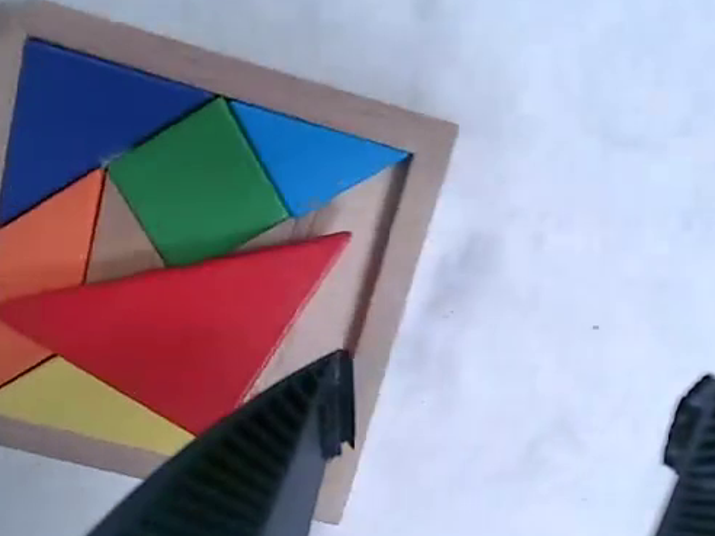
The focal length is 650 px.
quick q: point (609, 440) under 6 inches from the cam? Yes or no? No
Taking depth into account, what's the distance between the red triangle at (179, 321) and point (281, 134), in inches? No need to be exact. Leave out the unit. 2
What's the range from the camera to point (334, 231), in inches? No need to be exact. Leave out the unit. 7
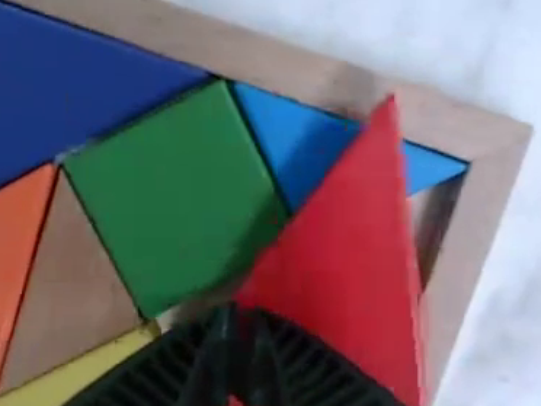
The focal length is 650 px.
quick q: the red triangle at (349, 239) under 8 inches from the cam? Yes or no? Yes
Taking depth into account, what's the distance between point (514, 53) and the red triangle at (349, 239), in inches? No need to be exact. Leave out the unit. 2
What's the range from the camera to point (50, 24), in inches? No need to be exact. Leave out the unit. 5
